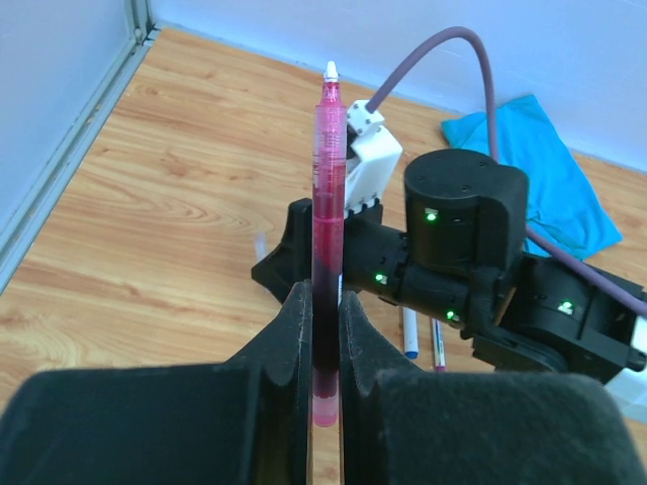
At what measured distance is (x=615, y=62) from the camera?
0.632m

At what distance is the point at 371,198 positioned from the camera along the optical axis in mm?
335

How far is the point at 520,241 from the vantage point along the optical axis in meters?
0.241

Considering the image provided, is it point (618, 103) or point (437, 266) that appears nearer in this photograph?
point (437, 266)

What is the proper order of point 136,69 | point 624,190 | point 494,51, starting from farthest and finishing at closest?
point 624,190
point 494,51
point 136,69

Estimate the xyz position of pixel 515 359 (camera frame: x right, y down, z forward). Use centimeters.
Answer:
(10.9, 6.7, 23.1)

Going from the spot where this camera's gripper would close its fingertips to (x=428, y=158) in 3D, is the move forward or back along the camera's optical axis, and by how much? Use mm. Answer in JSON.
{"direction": "forward", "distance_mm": 96}

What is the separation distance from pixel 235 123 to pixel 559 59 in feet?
1.747

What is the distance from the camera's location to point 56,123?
0.488m

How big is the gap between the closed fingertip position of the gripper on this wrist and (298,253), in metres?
0.166

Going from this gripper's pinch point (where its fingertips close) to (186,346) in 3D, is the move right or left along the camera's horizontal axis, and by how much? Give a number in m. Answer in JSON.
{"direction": "left", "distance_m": 0.146}

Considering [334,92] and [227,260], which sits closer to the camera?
[334,92]

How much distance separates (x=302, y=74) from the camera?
2.172ft

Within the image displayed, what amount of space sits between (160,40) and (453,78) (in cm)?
49.0

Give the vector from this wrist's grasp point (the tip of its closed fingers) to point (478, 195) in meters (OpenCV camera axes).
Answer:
(0.081, -0.046, 0.062)

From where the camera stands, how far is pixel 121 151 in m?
0.496

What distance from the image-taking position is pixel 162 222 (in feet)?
1.515

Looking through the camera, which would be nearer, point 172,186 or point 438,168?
point 438,168

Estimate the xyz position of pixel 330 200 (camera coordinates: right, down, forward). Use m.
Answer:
(0.000, -0.013, 0.112)

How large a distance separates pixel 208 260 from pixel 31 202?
0.209 meters

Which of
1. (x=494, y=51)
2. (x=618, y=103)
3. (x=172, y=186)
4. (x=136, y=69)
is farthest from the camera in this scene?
(x=618, y=103)

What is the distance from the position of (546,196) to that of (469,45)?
27.4cm

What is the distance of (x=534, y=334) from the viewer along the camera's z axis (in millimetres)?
230

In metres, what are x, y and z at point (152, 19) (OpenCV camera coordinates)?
(-0.297, -0.378, 0.651)

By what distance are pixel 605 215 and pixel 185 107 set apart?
66.9 centimetres

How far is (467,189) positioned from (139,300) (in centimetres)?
34.9

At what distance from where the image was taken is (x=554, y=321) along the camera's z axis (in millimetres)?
227
